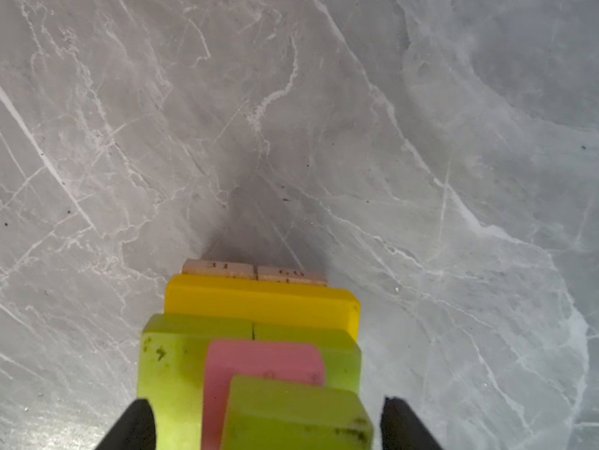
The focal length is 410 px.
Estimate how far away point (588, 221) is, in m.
0.195
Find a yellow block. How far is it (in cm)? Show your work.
Location: (291, 305)
Edge pixels: (166, 288), (359, 316)
Size in pixels = √((359 - 166)² + (316 - 288)²) = 195 px
Physical size ≈ 6.0 cm
Depth = focal length · physical size / size in pixels = 410 · 6.0 / 195 = 12.6 cm
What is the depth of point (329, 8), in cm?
18.6
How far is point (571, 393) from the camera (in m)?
0.197
